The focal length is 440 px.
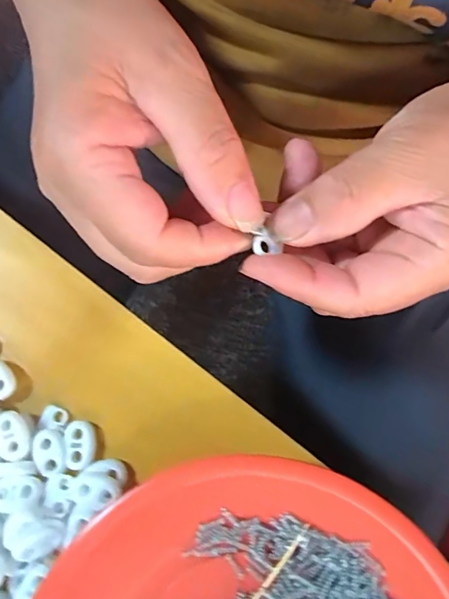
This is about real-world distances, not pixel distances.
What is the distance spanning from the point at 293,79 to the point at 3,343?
8.11 inches

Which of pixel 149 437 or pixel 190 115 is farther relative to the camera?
pixel 149 437

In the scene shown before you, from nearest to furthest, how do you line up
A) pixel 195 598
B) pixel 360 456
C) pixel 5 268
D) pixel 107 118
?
pixel 107 118 < pixel 195 598 < pixel 5 268 < pixel 360 456

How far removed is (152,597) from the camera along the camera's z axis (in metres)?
0.208

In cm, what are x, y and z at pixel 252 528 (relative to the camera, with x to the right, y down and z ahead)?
(1.3, 10.5, 21.0)

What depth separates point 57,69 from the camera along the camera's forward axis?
13.8cm

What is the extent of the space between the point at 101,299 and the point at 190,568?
137mm

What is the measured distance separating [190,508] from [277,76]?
8.73 inches

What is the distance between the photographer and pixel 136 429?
0.733ft

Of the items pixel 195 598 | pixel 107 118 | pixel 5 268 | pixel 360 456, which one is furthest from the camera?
pixel 360 456

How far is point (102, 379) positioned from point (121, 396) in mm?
13

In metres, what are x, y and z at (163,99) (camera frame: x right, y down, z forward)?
(-0.019, -0.063, 0.137)

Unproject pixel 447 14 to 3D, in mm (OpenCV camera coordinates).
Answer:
(90, -116, 174)

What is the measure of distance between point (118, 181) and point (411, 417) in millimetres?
258

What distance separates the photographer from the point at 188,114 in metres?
0.138

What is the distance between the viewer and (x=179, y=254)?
0.150 meters

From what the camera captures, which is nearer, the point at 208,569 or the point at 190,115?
the point at 190,115

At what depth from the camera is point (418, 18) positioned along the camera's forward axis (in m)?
0.176

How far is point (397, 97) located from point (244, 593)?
25.3cm

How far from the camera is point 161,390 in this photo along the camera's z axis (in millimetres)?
229

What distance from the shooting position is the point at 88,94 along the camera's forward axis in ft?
0.436

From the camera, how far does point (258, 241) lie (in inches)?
6.36

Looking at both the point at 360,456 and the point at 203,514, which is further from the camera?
the point at 360,456
